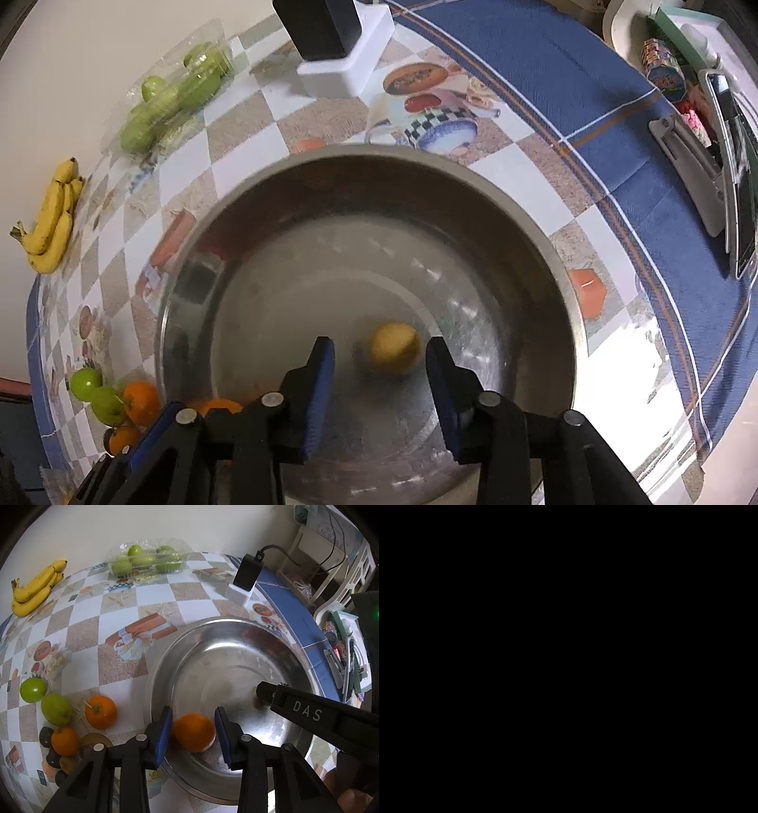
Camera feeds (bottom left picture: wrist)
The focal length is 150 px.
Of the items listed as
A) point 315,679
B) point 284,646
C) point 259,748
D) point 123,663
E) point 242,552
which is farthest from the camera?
point 242,552

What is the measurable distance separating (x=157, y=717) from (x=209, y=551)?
496mm

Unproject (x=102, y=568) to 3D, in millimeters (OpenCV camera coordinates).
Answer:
(-242, -280, 262)

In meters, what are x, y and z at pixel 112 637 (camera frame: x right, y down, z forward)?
(-0.114, -0.050, 0.183)

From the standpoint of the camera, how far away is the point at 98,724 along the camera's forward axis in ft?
0.380

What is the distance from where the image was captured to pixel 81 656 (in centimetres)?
16.4

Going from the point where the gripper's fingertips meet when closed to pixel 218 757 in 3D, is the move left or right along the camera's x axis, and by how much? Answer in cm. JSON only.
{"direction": "right", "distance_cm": 3.1}

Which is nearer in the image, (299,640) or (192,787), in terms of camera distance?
(192,787)

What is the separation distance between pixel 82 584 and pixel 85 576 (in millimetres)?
46

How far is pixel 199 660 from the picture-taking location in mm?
187

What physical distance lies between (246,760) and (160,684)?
4.27 inches

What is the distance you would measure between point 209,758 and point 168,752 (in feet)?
0.173

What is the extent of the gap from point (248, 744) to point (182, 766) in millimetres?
83

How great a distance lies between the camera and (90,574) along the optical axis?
0.247m

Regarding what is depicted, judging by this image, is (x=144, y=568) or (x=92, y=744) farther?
(x=144, y=568)

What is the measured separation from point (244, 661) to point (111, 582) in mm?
305

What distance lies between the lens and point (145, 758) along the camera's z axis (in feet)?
0.210

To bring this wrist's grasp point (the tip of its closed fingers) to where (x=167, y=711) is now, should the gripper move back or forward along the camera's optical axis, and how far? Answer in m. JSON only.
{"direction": "back", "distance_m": 0.021}

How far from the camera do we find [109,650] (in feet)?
0.575

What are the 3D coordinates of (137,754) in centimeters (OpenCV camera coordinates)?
(-2.8, 4.2, 6.2)

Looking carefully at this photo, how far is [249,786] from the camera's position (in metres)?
0.042

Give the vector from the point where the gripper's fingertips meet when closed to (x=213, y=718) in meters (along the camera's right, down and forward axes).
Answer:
(0.025, 0.020, 0.032)

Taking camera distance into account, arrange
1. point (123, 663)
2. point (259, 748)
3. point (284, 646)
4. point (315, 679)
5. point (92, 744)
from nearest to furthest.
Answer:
point (259, 748) → point (92, 744) → point (123, 663) → point (284, 646) → point (315, 679)

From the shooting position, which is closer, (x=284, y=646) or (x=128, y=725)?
(x=128, y=725)

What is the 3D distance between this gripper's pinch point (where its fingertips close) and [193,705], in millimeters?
35

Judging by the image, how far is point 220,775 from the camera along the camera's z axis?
134 mm

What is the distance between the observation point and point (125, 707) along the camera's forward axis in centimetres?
15.2
